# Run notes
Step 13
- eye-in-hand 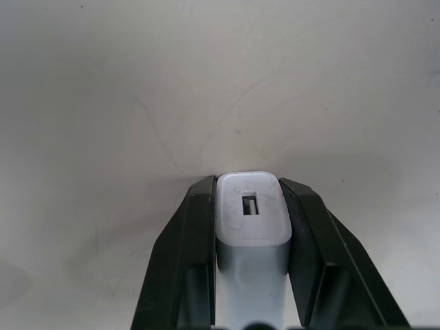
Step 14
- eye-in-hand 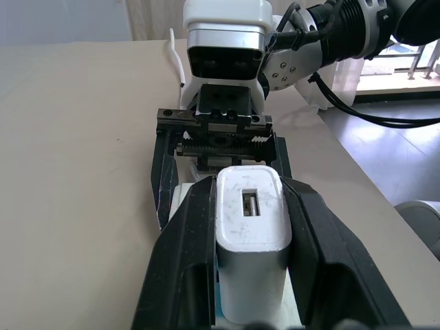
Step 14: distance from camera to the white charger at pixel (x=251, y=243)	74 millimetres
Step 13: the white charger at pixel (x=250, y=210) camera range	84 millimetres
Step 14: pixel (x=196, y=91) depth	180 millimetres
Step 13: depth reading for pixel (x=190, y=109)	88 millimetres
